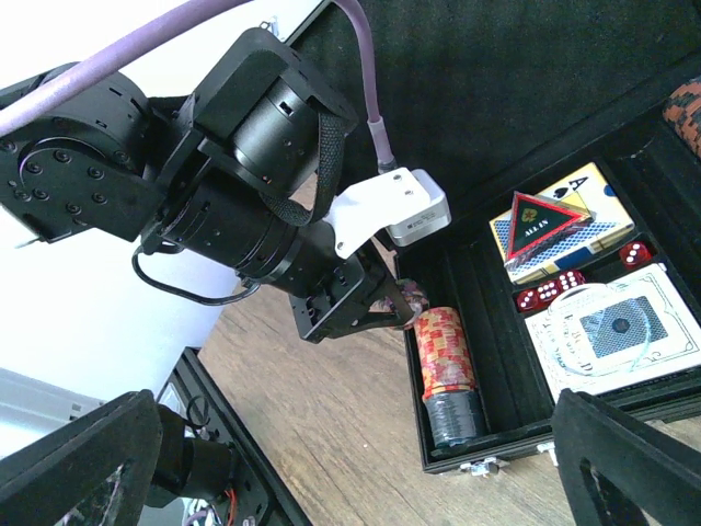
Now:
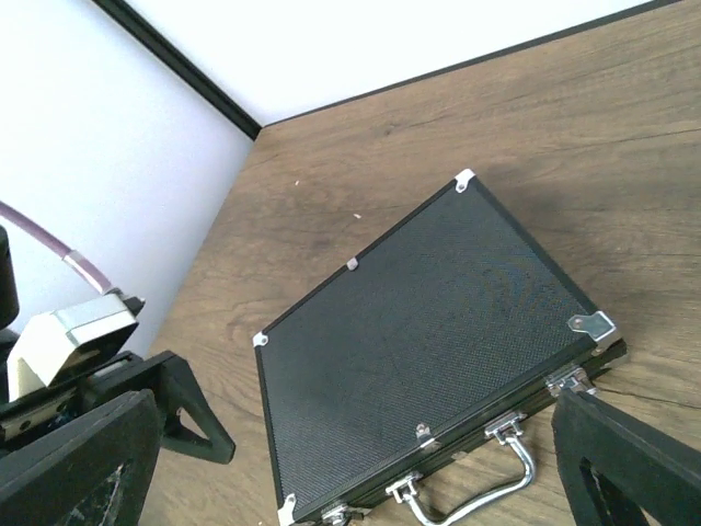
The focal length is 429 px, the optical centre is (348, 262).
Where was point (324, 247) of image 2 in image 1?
hidden
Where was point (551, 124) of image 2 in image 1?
out of view
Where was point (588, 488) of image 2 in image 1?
on the gripper
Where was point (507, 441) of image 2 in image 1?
out of view
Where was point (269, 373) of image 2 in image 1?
hidden
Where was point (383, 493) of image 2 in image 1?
[533, 450]
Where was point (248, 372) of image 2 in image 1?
hidden
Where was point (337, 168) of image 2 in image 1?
hidden
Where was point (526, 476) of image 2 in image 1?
out of view
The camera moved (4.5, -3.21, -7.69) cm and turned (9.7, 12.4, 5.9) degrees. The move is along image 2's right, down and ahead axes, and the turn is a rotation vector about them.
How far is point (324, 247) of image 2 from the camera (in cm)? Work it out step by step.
In image 1: hidden, so can't triangulate
Estimated depth ≈ 58.6 cm
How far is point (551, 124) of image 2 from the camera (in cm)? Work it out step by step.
In image 1: out of view, so can't triangulate
Estimated depth ≈ 45.0 cm
